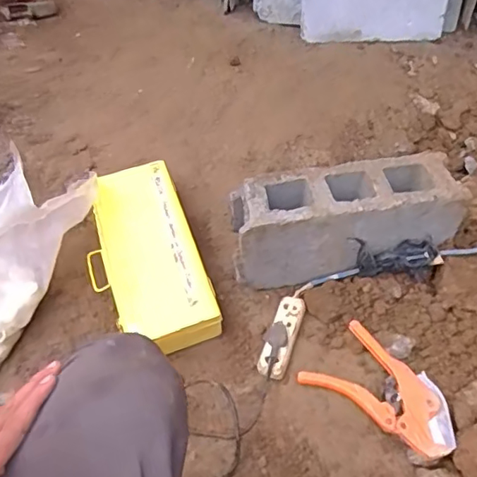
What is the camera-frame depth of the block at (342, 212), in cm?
94.2
